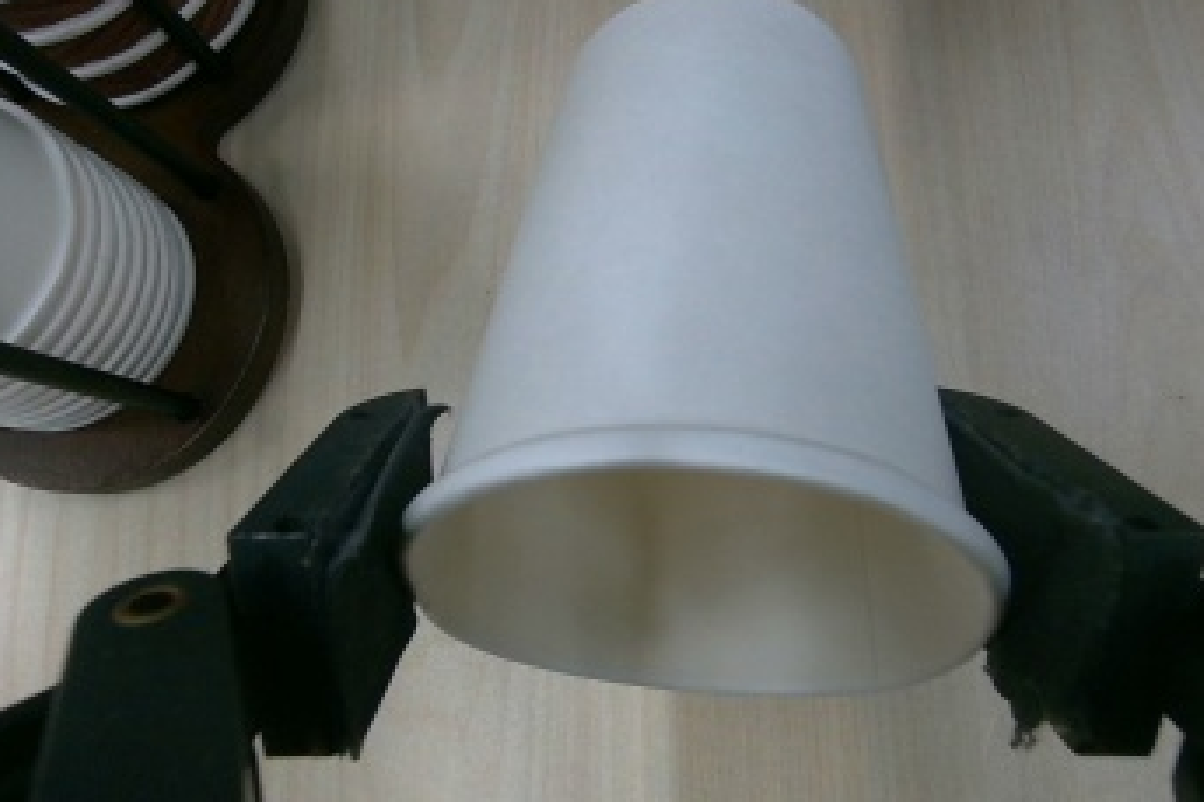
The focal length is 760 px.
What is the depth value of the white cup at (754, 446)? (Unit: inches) It's 2.2 in away.
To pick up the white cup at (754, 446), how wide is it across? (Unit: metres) Approximately 0.047 m.
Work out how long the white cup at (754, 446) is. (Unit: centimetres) It's 7.7 cm long.
